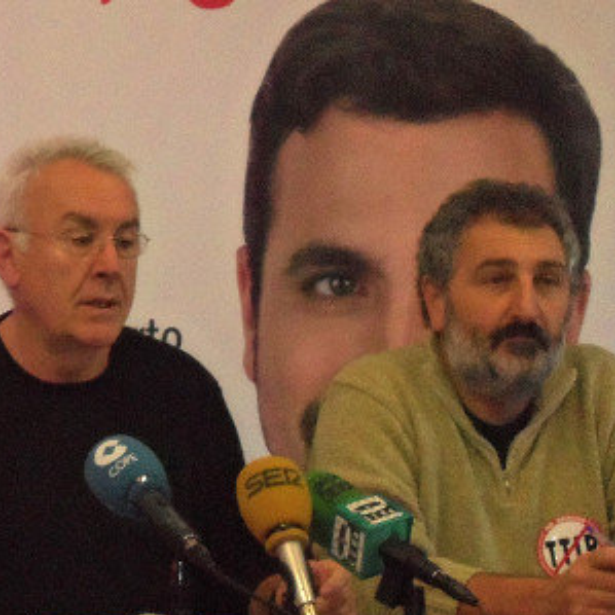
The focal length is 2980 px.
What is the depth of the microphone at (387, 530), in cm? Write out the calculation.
Opposite edges: (312, 531), (479, 602)
Actual size parallel to the image plane ≈ 17.9 cm
Size in pixels = √((479 - 312)² + (602 - 531)²) = 181 px
Depth = focal length · actual size / size in pixels = 2980 · 17.9 / 181 = 294.7 cm
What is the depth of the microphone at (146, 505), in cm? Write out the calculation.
Opposite edges: (126, 434), (209, 573)
Actual size parallel to the image plane ≈ 15.7 cm
Size in pixels = √((209 - 126)² + (573 - 434)²) = 162 px
Depth = focal length · actual size / size in pixels = 2980 · 15.7 / 162 = 288.8 cm
